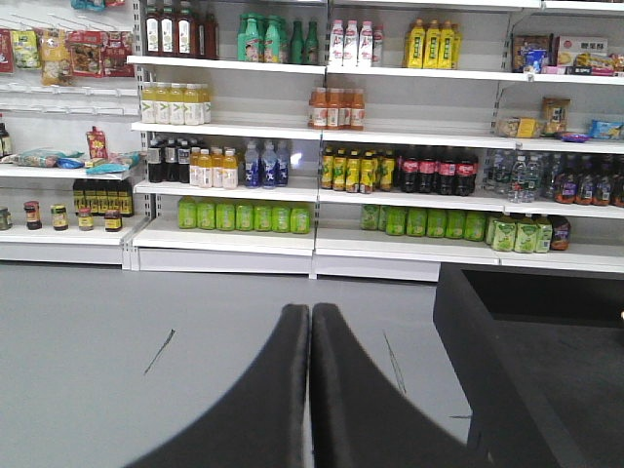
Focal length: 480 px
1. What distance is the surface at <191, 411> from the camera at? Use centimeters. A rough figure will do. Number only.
148
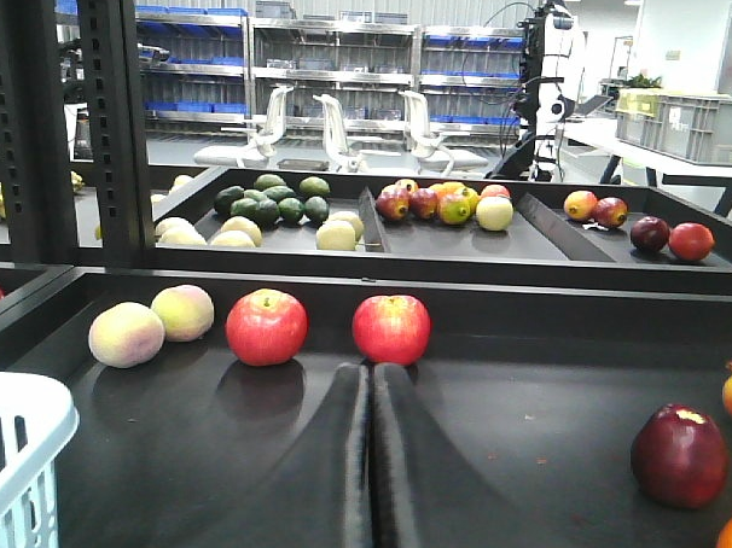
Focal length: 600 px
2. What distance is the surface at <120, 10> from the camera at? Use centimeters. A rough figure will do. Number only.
78
